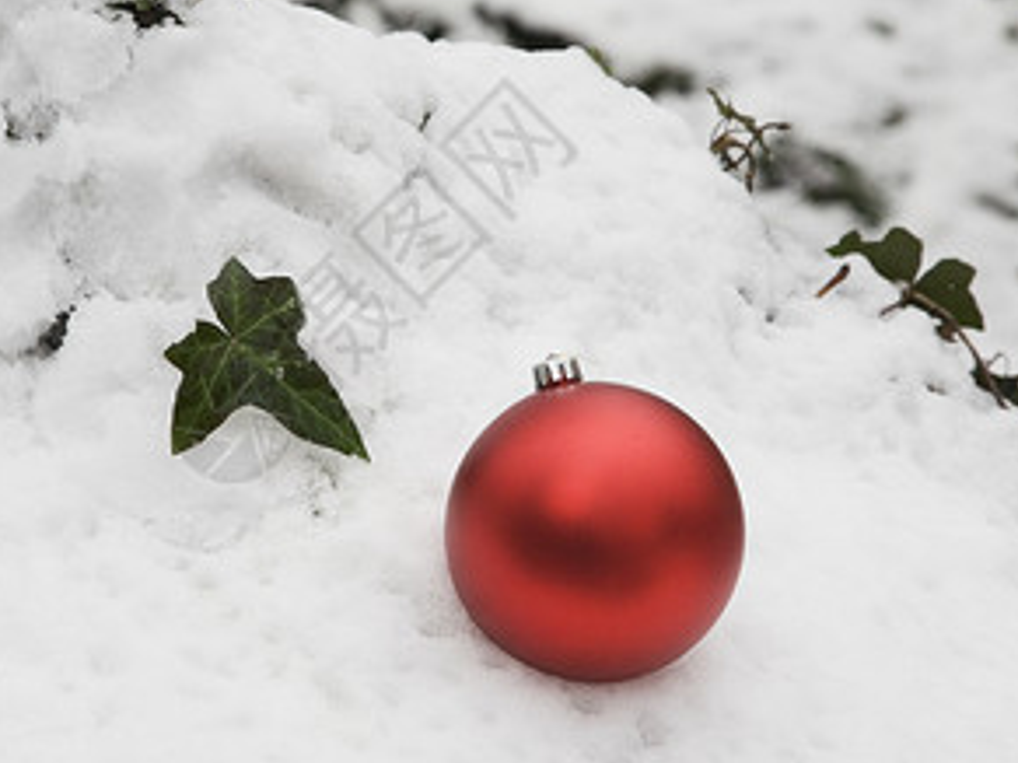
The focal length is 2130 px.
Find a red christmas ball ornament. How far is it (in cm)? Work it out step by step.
Pixel: (592, 530)
Edge pixels: (536, 369), (645, 670)
Apparent size = √((645 − 536)² + (670 − 369)²) = 320 px
Actual size ≈ 7.5 cm
Depth = focal length × actual size / apparent size = 2130 × 7.5 / 320 = 49.9 cm
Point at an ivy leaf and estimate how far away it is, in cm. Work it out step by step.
Pixel: (257, 365)
Edge pixels: (208, 288), (358, 456)
Apparent size = √((358 − 208)² + (456 − 288)²) = 225 px
Actual size ≈ 5.8 cm
Depth = focal length × actual size / apparent size = 2130 × 5.8 / 225 = 54.9 cm
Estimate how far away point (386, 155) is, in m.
0.626
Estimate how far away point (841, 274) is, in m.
0.670
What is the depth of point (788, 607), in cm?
54.6
